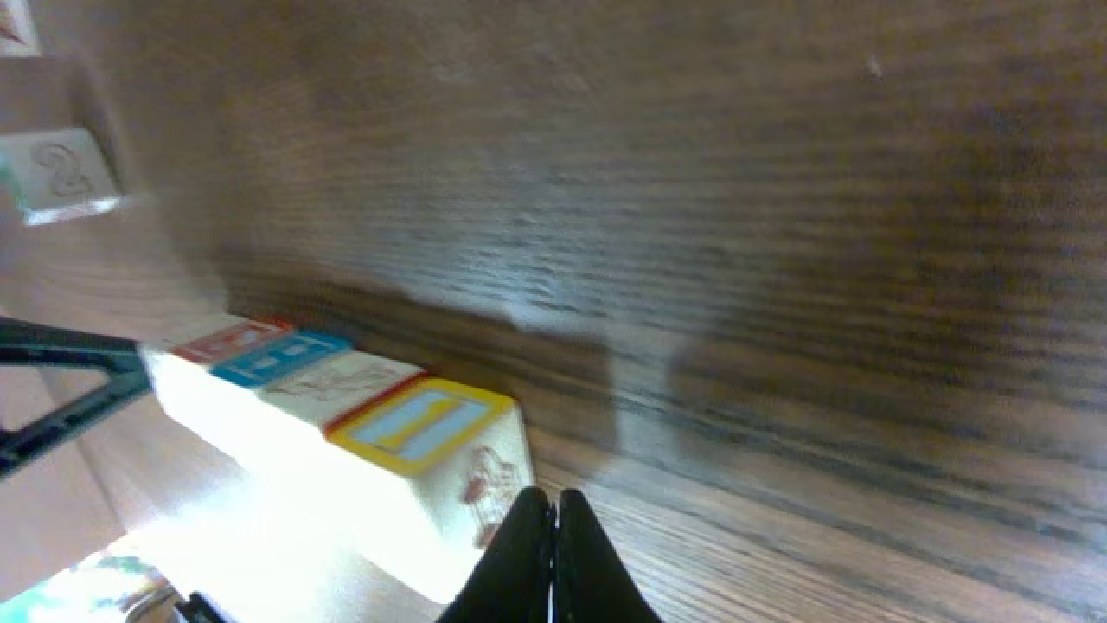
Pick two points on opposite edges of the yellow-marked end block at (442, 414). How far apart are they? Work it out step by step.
Real size ≈ 3.0 cm
Opposite edges: (360, 456), (490, 391)
Size in pixels = √((490 - 360)² + (456 - 391)²) = 145 px
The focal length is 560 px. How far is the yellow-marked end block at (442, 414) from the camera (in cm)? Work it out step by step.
Distance from the camera = focal length · real size / size in pixels = 560 · 3.0 / 145 = 11.6 cm
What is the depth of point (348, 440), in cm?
11.0
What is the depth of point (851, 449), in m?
0.08
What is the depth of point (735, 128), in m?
0.07
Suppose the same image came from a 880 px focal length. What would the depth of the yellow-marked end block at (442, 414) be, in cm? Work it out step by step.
Distance from the camera = focal length · real size / size in pixels = 880 · 3.0 / 145 = 18.2 cm
